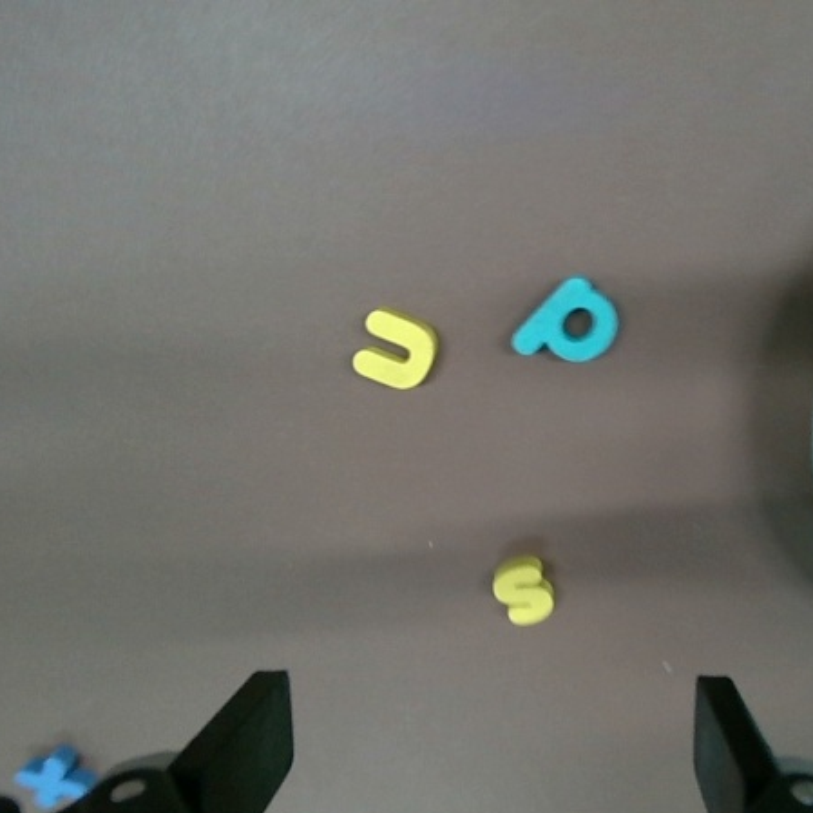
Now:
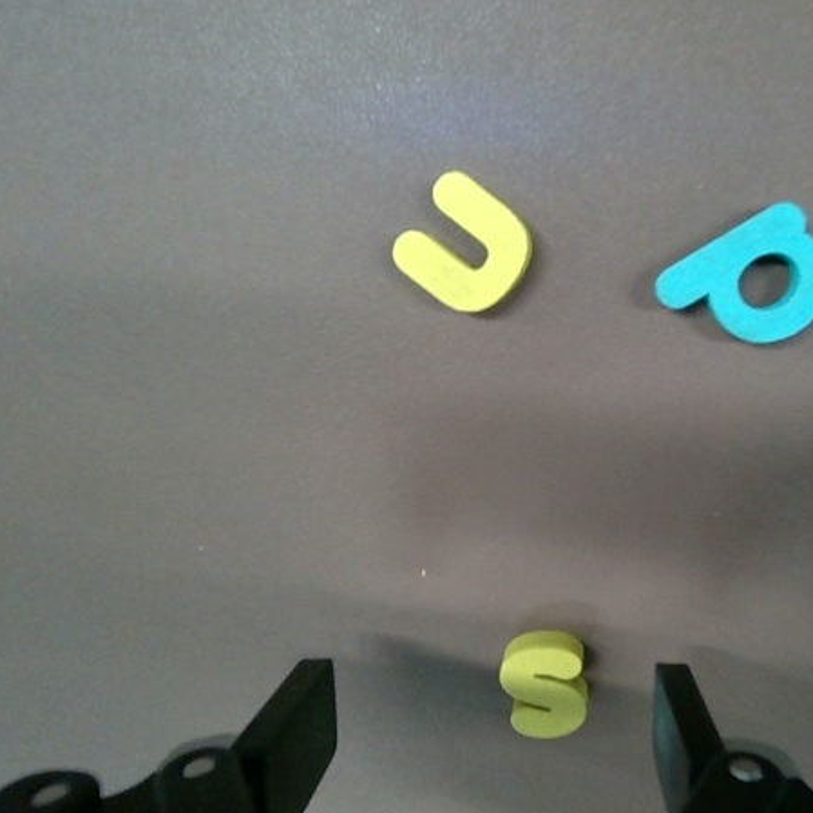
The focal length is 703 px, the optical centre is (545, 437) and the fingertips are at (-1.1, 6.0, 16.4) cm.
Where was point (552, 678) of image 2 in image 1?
[526, 585]
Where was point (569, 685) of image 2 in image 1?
[538, 587]
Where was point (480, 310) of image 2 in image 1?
[415, 385]
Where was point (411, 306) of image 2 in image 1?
[373, 391]
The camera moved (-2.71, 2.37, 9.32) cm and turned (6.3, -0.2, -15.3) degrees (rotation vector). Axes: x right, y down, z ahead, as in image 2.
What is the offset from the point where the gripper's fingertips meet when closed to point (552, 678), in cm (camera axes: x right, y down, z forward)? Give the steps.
Match in image 1: (526, 585)
Lens distortion: small
With the camera's turn undone = (526, 585) rotated by (-6.3, 0.2, 15.3) degrees = (478, 657)
Disparity in x = 478 - 552 = -74 px
Pixels from centre = 478 - 545 = -67 px
Depth = (focal length · move right - pixels from centre · move ahead) / disparity = (703 · (-2.71) - (-67) · 9.32) / (-74) = (-1905.13 - (-624.44)) / (-74) = -1280.69 / (-74) = 17.3 cm
Right of the camera = (x - centre x) · depth / focal length = (552 - 545) · 17.3 / 703 = 0.2 cm
Down from the camera = (y - centre y) · depth / focal length = (678 - 437) · 17.3 / 703 = 5.9 cm
From the fingertips = (right, down, depth) - fingertips = (0.2, 5.9, 17.3) - (-1.1, 6.0, 16.4) = (1.3, -0.1, 0.9) cm
Between the fingers? maybe
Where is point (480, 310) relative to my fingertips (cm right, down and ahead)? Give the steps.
Match in image 1: (415, 385)
Lens distortion: small
With the camera's turn undone = (415, 385) rotated by (-6.3, 0.2, 15.3) degrees = (426, 430)
Disparity in y = 430 - 310 = 120 px
Pixels from centre = 430 - 437 = -7 px
Depth = (focal length · move down - pixels from centre · move ahead) / disparity = (703 · 2.37 - (-7) · 9.32) / 120 = (1666.11 - (-65.24)) / 120 = 1731.35 / 120 = 14.4 cm
Right of the camera = (x - centre x) · depth / focal length = (480 - 545) · 14.4 / 703 = -1.3 cm
Down from the camera = (y - centre y) · depth / focal length = (310 - 437) · 14.4 / 703 = -2.6 cm
From the fingertips = (right, down, depth) - fingertips = (-1.3, -2.6, 14.4) - (-1.1, 6.0, 16.4) = (-0.2, -8.6, -2.0) cm
Between the fingers? no
